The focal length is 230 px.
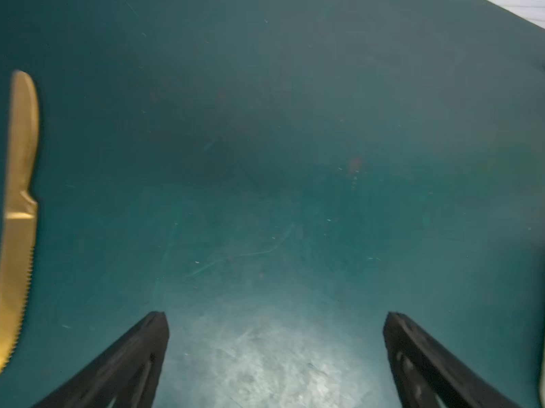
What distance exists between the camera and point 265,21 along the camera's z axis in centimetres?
24.4

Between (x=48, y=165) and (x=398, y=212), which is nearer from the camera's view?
(x=48, y=165)

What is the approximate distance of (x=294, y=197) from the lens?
0.232 metres

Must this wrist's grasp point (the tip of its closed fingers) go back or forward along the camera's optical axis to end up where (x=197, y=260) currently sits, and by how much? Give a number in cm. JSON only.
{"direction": "forward", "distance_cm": 11.0}

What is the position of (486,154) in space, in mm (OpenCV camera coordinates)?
(284, -61, 296)

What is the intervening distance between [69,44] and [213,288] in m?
0.237

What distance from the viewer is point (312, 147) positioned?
242 mm

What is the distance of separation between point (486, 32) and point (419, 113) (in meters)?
0.189

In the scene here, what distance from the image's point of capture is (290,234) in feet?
0.746

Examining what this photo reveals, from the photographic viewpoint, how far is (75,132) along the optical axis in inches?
7.69

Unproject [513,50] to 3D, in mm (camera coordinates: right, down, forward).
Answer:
(364, -217, 331)

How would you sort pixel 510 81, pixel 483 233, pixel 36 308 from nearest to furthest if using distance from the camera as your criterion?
pixel 36 308 < pixel 483 233 < pixel 510 81

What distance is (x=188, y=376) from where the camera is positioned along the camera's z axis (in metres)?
0.196

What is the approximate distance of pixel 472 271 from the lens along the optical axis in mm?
271

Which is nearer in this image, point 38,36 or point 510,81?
point 38,36

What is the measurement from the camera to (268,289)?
218mm

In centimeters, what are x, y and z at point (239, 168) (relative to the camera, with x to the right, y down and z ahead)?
(-3.2, -3.3, 22.3)

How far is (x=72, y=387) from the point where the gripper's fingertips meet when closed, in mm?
65

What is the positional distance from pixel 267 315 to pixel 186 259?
8.8 cm

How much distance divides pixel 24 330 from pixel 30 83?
183mm

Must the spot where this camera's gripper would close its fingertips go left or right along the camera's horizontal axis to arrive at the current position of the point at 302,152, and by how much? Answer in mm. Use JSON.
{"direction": "right", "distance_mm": 29}

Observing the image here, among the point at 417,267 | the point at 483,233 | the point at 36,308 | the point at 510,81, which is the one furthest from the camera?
the point at 510,81

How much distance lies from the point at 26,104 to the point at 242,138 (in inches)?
6.91

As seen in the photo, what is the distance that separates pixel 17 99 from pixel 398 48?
392mm

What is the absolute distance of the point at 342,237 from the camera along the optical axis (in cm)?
23.9

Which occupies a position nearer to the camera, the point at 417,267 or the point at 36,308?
the point at 36,308

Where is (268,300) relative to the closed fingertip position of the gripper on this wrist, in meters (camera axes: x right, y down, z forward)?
(-0.006, 0.036, 0.120)
